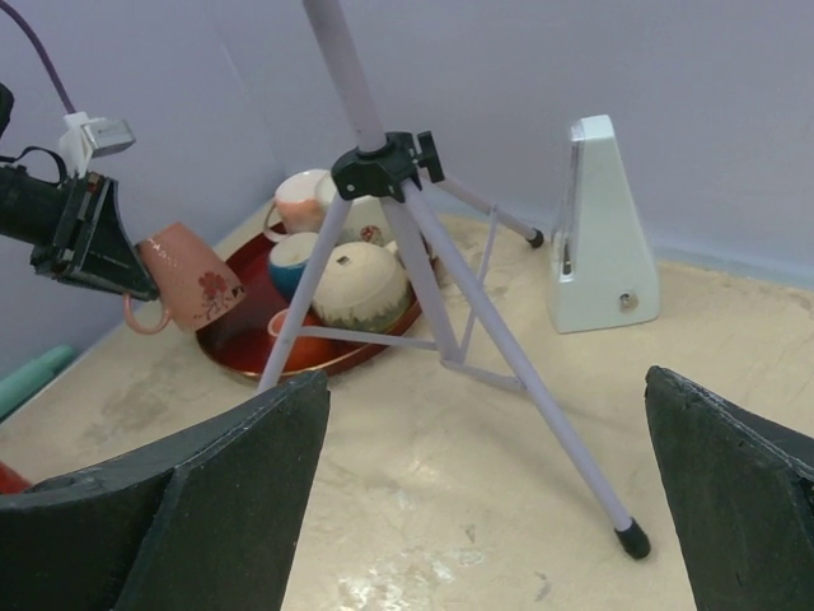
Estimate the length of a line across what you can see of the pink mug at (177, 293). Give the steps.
Physical size: about 10.3 cm
Opposite edges: (142, 241), (200, 328)
Apparent size = sqrt((200 - 142)^2 + (328 - 241)^2) = 105 px
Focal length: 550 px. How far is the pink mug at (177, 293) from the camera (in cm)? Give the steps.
Depth = focal length * physical size / apparent size = 550 * 10.3 / 105 = 54.0 cm
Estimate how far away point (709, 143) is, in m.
0.531
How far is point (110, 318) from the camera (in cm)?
75.2
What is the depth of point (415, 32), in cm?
61.4
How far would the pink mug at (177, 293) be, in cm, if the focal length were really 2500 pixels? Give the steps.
Depth = focal length * physical size / apparent size = 2500 * 10.3 / 105 = 245.2 cm
